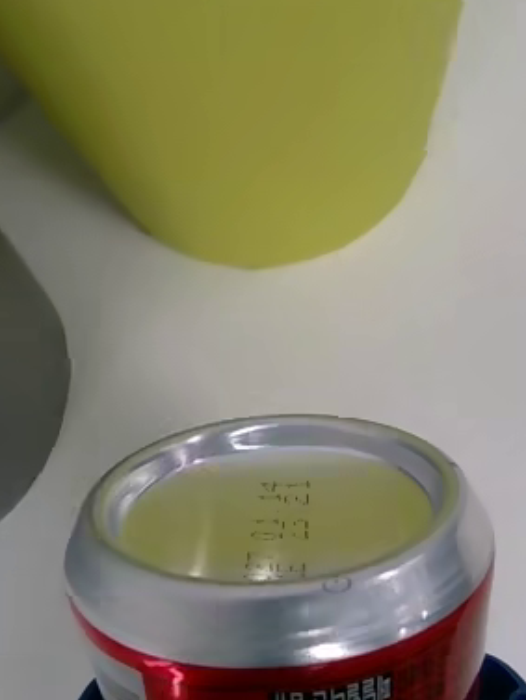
### Depth to pixel (487, 312), please. Tell me briefly.
Roughly 11.7 in.

### Let me know the depth of pixel (240, 158). Tell me briefly.
About 9.4 in from the camera.

### In three-dimensional space, how far apart are pixel (0, 251) and pixel (86, 138)? Tell me briefly.
About 2.0 in apart.

### the depth at pixel (106, 110)? Tell me briefly.
Around 8.7 in.

### What's the spatial distance between pixel (523, 36) and pixel (106, 110)? Tell me briefly.
approx 8.3 in

### Estimate how far from the lens pixel (396, 338) is. Answer in a sentence.
It's roughly 11.8 in from the lens.

